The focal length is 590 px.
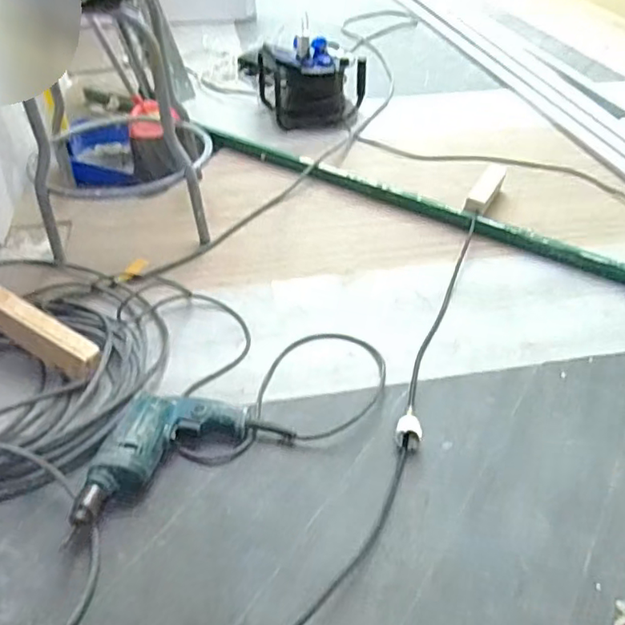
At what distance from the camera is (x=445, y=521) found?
74.2 cm

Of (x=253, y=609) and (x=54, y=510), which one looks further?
(x=54, y=510)

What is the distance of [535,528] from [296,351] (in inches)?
17.22

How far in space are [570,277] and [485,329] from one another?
23.9cm

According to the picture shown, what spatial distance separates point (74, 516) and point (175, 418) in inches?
6.94

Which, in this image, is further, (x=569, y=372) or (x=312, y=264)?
(x=312, y=264)

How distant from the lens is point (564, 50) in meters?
2.10

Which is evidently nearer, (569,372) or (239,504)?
(239,504)

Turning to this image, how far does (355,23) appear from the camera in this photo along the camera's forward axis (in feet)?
8.04

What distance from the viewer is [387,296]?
109.4 cm

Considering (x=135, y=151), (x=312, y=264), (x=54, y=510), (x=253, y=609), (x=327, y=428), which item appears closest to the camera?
(x=253, y=609)

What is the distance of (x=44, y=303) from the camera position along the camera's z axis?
102.6 centimetres

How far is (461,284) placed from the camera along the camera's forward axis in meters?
1.11

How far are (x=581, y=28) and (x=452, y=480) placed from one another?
6.652 ft

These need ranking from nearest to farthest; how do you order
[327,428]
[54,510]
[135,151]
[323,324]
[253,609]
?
[253,609] < [54,510] < [327,428] < [323,324] < [135,151]

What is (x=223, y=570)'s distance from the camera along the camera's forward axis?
694 millimetres

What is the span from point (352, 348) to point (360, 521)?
1.013ft

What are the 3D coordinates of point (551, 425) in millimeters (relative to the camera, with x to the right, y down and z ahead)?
(352, 167, 864)

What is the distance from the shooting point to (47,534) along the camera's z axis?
725mm

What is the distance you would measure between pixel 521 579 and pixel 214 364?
0.54 metres

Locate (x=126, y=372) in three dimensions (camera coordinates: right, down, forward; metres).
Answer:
(-0.287, 0.092, 0.906)

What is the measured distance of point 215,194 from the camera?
1.42 m

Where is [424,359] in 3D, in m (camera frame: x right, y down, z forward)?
(0.183, 0.077, 0.960)
